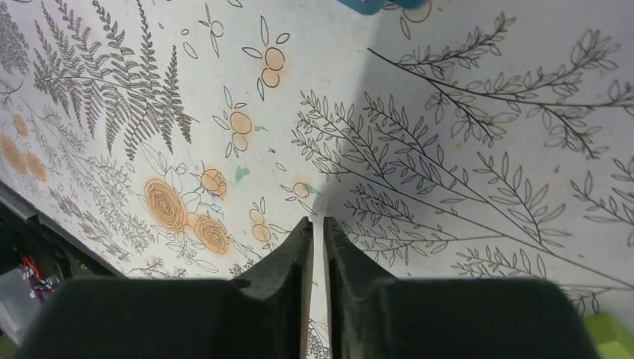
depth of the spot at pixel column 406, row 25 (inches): 4.1
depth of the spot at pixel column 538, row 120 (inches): 3.8
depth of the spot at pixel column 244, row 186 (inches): 6.7
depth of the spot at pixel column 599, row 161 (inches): 3.7
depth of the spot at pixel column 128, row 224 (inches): 9.8
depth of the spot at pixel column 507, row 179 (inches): 4.2
